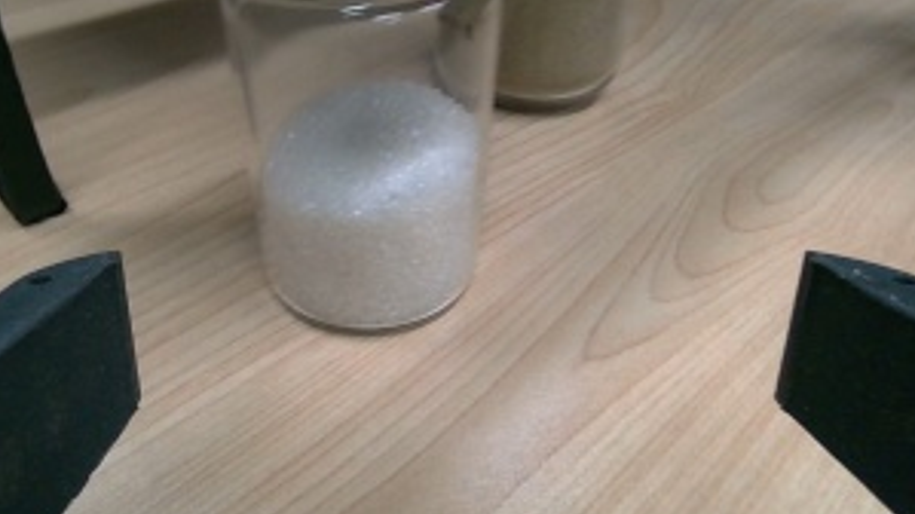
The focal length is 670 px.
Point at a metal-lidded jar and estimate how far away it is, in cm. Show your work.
Position in the image: (365, 145)
Opposite edges: (246, 100), (491, 100)
Span in pixels = 491 - 246 = 245 px
True span ≈ 5.5 cm
Depth = focal length * true span / span in pixels = 670 * 5.5 / 245 = 15.0 cm
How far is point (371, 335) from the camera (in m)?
0.166
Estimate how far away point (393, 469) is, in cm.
13.7
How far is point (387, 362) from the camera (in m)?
0.159
